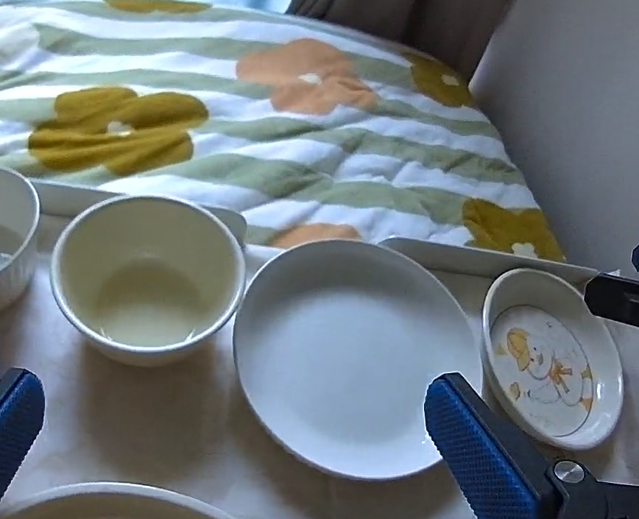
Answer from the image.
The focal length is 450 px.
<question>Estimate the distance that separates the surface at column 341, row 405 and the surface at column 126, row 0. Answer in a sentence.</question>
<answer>The surface at column 341, row 405 and the surface at column 126, row 0 sit about 0.977 metres from each other.</answer>
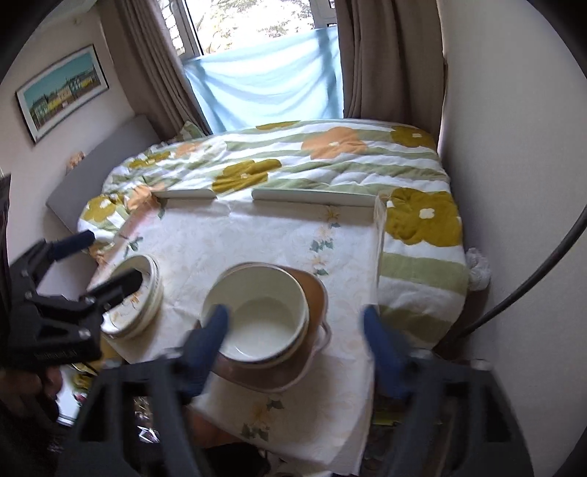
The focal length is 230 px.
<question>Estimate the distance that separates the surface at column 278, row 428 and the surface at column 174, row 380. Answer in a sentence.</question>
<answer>The surface at column 278, row 428 and the surface at column 174, row 380 sit about 0.195 metres from each other.</answer>
